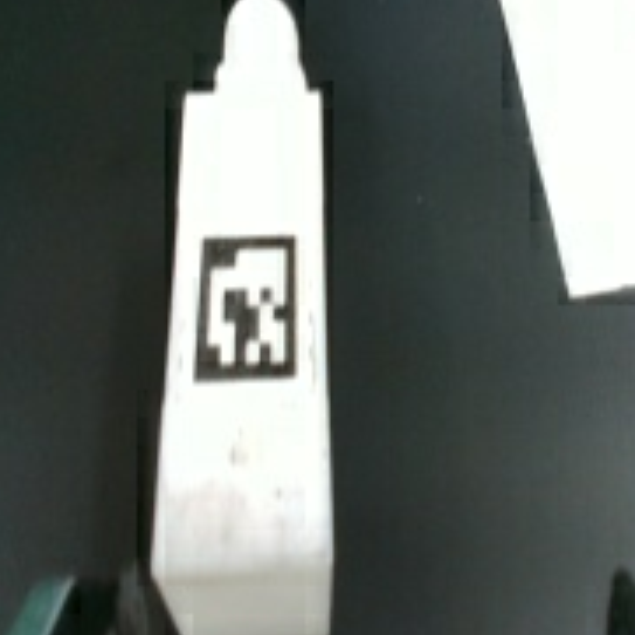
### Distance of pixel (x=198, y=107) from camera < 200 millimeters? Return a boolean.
True

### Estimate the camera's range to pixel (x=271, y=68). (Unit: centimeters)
Approx. 13.7 centimeters

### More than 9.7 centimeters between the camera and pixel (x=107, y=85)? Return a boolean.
True

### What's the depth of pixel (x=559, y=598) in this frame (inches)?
Approx. 4.8 inches

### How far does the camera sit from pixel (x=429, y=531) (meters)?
Approx. 0.128 meters

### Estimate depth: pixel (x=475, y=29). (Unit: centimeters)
Approx. 17.6 centimeters

